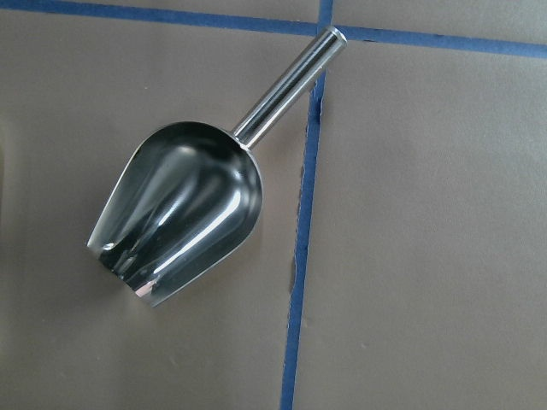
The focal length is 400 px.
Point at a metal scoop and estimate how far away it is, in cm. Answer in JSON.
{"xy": [183, 207], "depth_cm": 28.5}
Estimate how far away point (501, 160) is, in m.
0.307
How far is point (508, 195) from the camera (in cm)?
30.8
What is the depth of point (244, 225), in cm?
28.1
